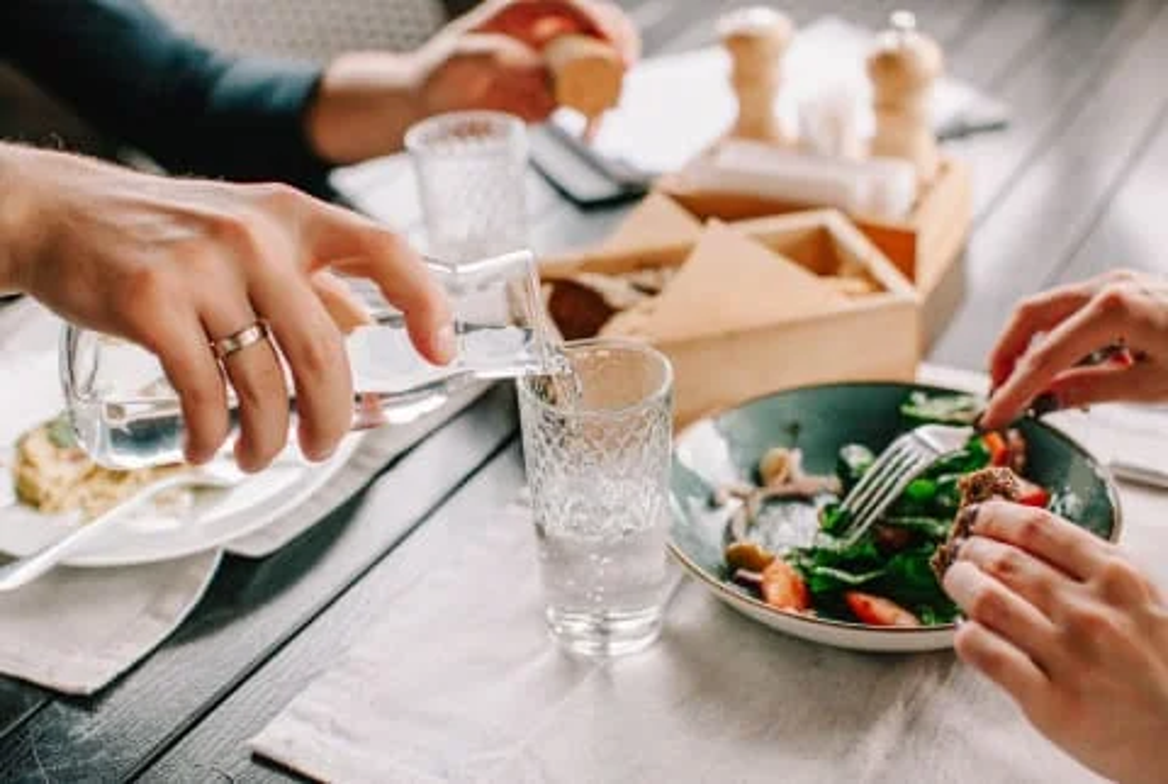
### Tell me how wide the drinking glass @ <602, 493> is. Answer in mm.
about 65 mm

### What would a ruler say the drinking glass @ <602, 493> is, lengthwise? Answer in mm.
about 150 mm

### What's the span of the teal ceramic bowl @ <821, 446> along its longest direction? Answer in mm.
about 231 mm

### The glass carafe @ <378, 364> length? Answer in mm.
about 225 mm

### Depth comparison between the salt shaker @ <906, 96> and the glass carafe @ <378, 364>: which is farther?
the salt shaker

